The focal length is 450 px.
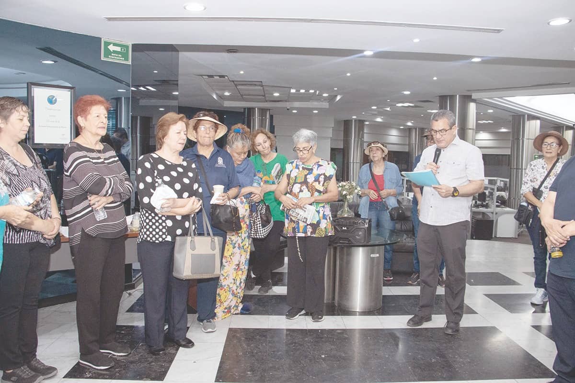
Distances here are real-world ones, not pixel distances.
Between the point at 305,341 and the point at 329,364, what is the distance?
0.42 m

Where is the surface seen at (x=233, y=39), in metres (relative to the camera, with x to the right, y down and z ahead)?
(-0.61, -1.73, 5.14)

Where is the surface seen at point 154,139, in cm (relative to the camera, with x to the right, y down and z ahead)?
(-163, -64, 554)

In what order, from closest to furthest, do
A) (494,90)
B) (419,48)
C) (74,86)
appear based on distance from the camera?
(74,86) → (419,48) → (494,90)

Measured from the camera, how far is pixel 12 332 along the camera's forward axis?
2.73 metres

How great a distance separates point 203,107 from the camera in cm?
1662

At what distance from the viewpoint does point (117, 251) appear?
310 cm

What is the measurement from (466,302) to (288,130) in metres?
14.6

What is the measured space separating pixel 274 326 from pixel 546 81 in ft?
28.1

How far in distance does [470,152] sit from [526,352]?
1.63 metres

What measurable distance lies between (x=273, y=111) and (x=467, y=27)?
42.2 feet

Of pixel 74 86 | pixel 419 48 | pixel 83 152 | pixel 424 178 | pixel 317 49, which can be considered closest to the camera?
pixel 83 152

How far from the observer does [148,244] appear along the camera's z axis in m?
3.12

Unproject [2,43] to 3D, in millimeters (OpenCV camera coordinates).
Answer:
(-2627, -1365, 4176)

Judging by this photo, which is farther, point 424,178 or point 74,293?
point 74,293

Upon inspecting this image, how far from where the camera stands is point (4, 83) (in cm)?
411

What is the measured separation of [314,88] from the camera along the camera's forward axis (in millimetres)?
11328

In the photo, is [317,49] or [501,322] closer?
[501,322]

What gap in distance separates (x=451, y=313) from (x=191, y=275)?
227 centimetres

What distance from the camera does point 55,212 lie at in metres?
2.99

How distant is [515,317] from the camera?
4371 millimetres

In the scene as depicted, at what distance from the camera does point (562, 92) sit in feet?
34.3

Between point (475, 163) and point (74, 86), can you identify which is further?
point (74, 86)
